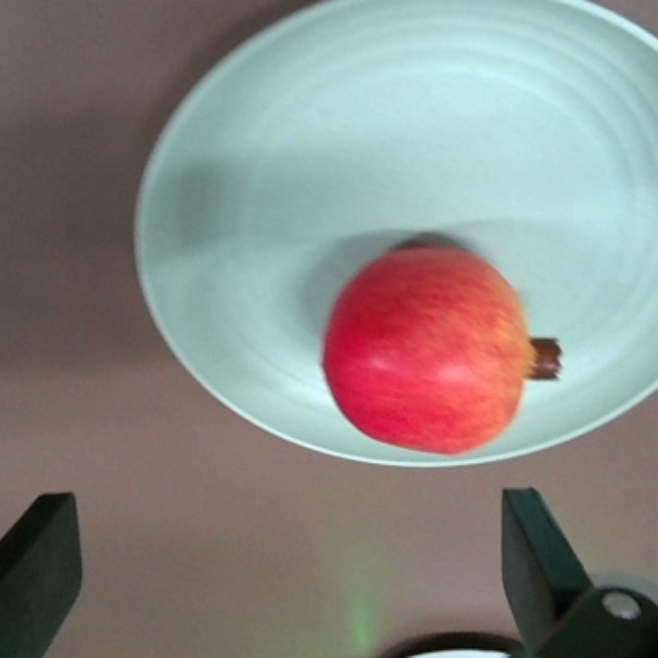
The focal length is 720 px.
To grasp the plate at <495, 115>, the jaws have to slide right.
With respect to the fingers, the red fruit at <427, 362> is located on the right.
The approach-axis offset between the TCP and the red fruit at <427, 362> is 7.6 cm.
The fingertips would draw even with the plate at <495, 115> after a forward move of 10.3 cm.
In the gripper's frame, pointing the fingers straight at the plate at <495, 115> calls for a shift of 6.8 cm right and 9.4 cm up.
